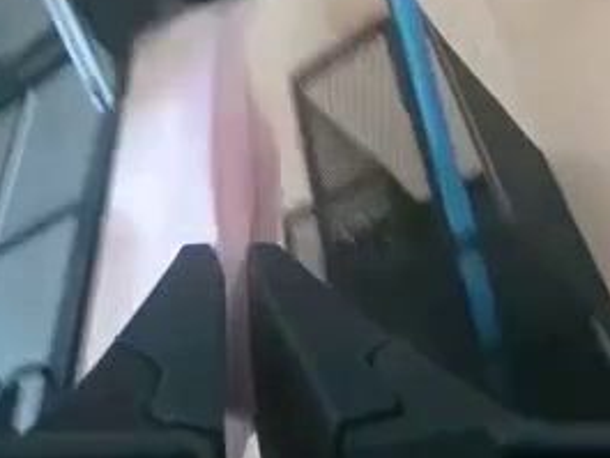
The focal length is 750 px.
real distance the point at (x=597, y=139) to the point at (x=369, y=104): 4 inches
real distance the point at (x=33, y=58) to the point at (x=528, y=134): 19 inches
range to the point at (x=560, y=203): 11 inches
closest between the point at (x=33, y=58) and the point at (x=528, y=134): the point at (x=528, y=134)
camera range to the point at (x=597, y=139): 12 inches
